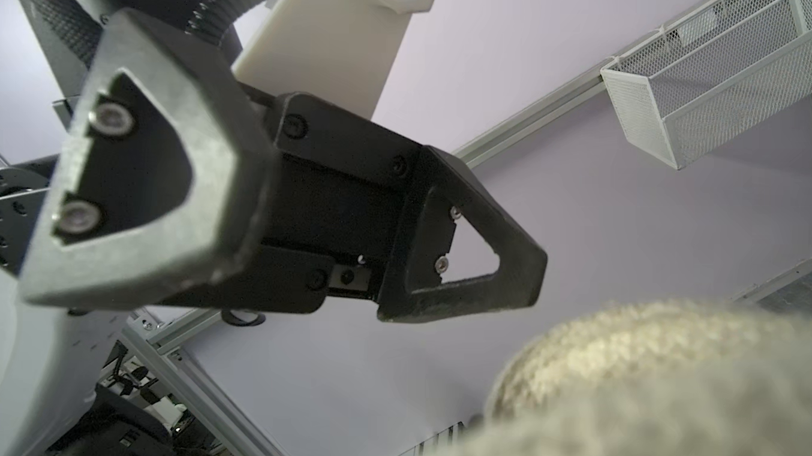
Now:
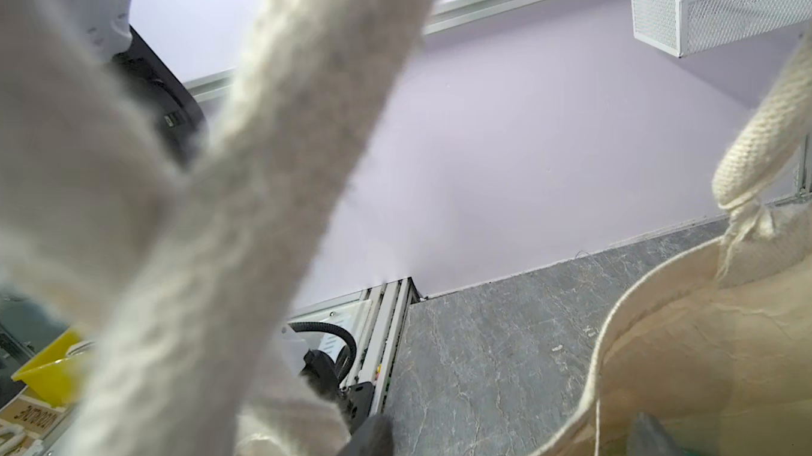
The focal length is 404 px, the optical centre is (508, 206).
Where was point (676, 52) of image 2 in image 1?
[674, 165]
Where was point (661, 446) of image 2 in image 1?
moved
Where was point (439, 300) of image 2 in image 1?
hidden
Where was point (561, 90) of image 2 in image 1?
[569, 206]
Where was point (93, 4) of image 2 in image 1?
[92, 374]
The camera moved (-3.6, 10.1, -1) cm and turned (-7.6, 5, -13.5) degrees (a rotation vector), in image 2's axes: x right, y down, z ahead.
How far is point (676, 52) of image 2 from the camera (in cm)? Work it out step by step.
Same point in image 1: (674, 165)
Lens distortion: small, but non-square pixels can throw off triangulation
Estimated depth ≈ 45.3 cm
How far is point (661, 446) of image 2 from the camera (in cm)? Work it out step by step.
Same point in image 1: it moved, so can't triangulate
Estimated depth ≈ 8.0 cm
